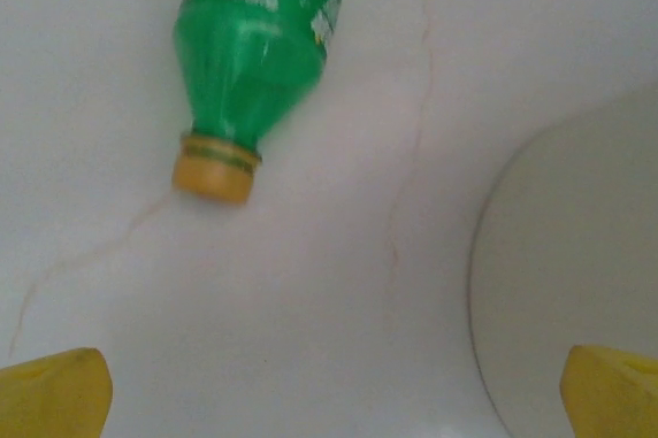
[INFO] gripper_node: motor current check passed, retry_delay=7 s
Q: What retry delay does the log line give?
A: 7 s
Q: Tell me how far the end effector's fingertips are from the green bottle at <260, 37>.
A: That's about 119 mm.
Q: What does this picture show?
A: It shows a green plastic bottle with a yellow-orange cap lying on a pale surface with faint reddish veins, with a large rounded greyish-white shape to the right.
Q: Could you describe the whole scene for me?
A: A green bottle with a yellow-orange cap pokes in from the top of the view, over a whitish surface crossed by thin reddish lines. A big, plain, pale grey shape with a curved edge fills much of the right side. Yellow gripper fingertips show at the two bottom corners.
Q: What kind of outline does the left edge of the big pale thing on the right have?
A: Rounded, a smooth curve
